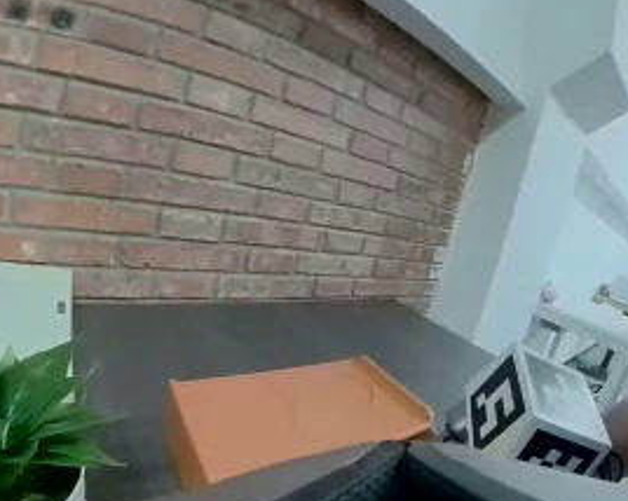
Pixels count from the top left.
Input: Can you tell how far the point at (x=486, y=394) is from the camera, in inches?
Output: Its depth is about 8.0 in.
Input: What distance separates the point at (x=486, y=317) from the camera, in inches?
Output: 40.0 in from the camera.
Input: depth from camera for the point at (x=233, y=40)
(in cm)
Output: The depth is 62.0 cm.
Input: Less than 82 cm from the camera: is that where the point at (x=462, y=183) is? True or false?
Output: False.
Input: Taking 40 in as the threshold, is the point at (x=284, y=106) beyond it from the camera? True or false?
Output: False.
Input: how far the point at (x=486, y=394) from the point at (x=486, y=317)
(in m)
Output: My estimate is 0.927 m.
